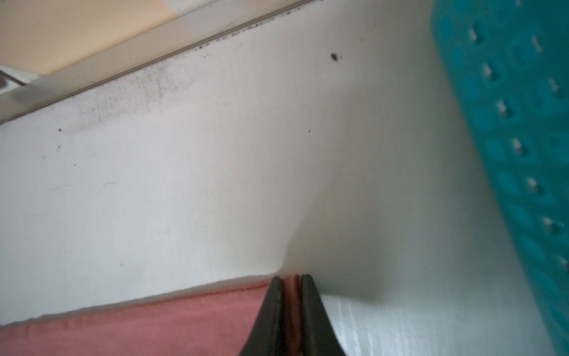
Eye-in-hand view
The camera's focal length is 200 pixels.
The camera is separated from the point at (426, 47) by 87 mm.
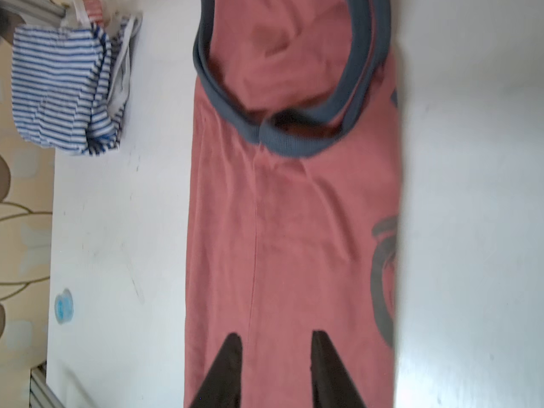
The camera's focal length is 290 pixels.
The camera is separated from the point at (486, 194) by 173 mm.
